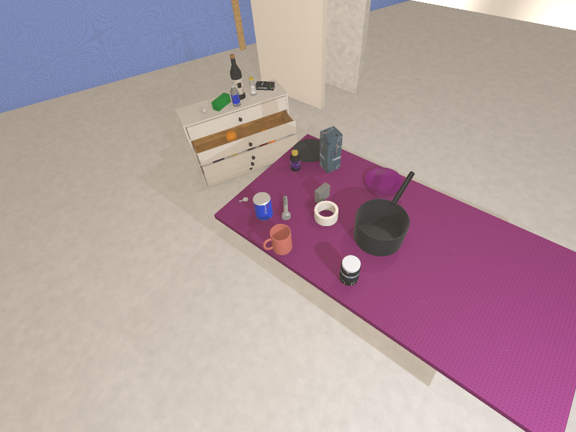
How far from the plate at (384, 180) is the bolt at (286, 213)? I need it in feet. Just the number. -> 1.6
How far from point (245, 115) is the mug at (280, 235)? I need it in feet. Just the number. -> 4.2
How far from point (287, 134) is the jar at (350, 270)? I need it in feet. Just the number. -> 5.0
